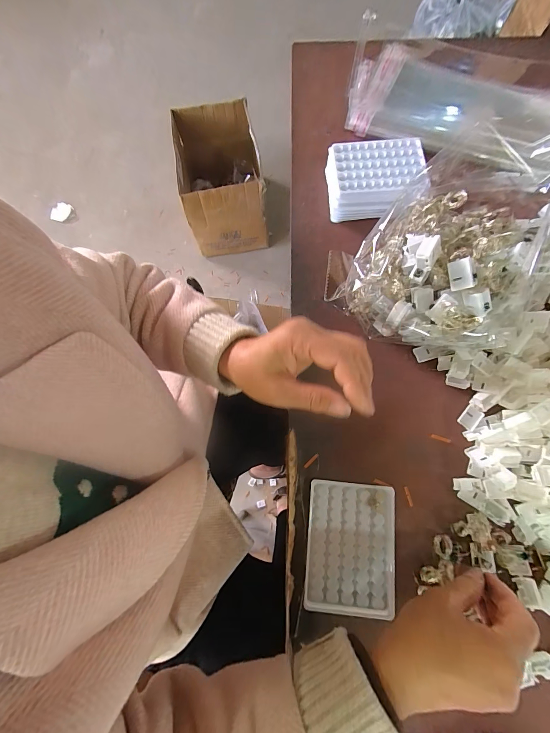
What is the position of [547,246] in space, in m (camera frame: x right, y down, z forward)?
(0.299, -0.131, 0.339)

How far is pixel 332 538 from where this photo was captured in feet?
1.132

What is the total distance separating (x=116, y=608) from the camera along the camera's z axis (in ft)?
0.621

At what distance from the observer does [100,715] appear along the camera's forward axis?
6.56 inches

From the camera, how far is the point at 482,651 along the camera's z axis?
221 millimetres

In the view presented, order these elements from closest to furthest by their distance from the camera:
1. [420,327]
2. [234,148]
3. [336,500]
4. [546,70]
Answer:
[420,327] → [336,500] → [546,70] → [234,148]

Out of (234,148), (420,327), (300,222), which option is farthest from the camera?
(234,148)

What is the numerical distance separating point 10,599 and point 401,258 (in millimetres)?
392

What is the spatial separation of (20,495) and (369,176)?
0.496 m

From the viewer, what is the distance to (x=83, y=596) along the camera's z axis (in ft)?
0.541

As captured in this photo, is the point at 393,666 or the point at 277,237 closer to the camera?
the point at 393,666

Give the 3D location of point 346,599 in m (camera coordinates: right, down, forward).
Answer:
(0.076, 0.249, 0.330)

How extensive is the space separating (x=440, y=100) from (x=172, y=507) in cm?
68.2

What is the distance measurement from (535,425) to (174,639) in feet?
1.576

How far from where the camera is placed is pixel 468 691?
0.214 metres

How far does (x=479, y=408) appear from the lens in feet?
1.205

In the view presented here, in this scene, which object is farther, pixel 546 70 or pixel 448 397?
pixel 546 70

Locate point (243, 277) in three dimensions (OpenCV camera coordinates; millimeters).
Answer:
(-126, -359, 1254)

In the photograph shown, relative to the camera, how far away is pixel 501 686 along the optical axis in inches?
8.25

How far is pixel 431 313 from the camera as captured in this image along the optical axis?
0.310 m

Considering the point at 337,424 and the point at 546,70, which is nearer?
the point at 337,424

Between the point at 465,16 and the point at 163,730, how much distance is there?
2131mm

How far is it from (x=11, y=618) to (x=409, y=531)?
349mm
